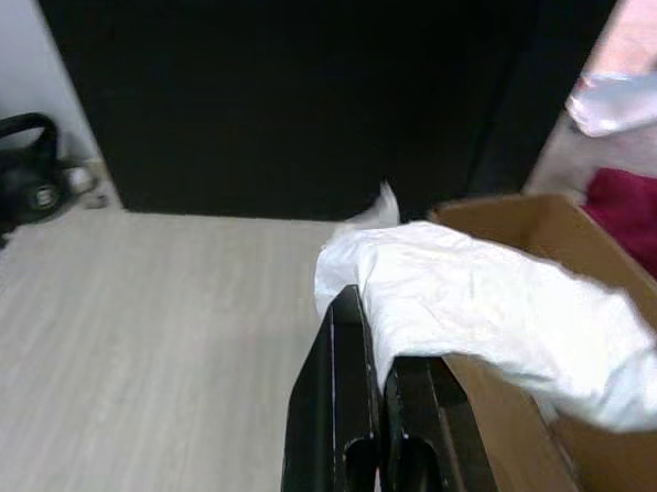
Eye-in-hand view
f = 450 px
Distance of the surface at <10, 381> from the lens?

73.8cm

What depth would a depth sensor at the camera report for the surface at <409, 444>?

6.5cm

What distance is there between the surface at <10, 381> and the surface at <627, 258>?

94.0cm

Pick the nearer of the surface at <17, 148> and the surface at <408, 331>.

the surface at <408, 331>

Who's farther from the camera here, the surface at <627, 258> or the surface at <529, 141>?

the surface at <529, 141>

How far away does the surface at <357, 392> sit from the point where this was shot?

6.9cm

Measure how far the surface at <409, 444> and the surface at <357, 392> are from each other.

1.0cm

